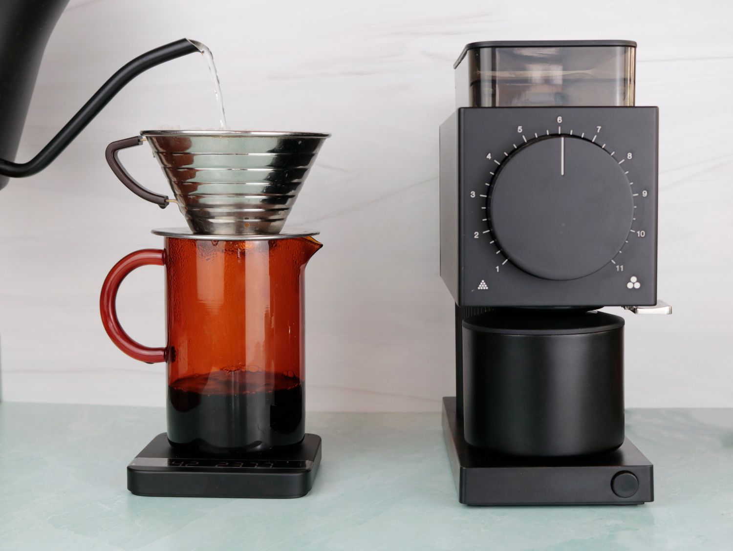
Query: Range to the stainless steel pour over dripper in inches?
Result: approximately 24.7 in
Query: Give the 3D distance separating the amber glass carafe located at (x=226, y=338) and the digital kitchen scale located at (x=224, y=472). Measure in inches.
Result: approximately 3.1 in
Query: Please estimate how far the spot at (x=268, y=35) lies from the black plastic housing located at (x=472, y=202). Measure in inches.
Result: approximately 10.8 in
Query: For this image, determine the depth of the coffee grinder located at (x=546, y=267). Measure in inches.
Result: approximately 23.6 in
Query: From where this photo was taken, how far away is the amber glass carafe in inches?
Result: approximately 26.1 in
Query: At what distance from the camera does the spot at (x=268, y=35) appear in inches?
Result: approximately 31.9 in
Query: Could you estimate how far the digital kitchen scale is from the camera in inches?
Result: approximately 25.2 in
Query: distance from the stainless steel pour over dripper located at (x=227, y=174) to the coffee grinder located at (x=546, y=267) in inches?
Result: approximately 7.1 in
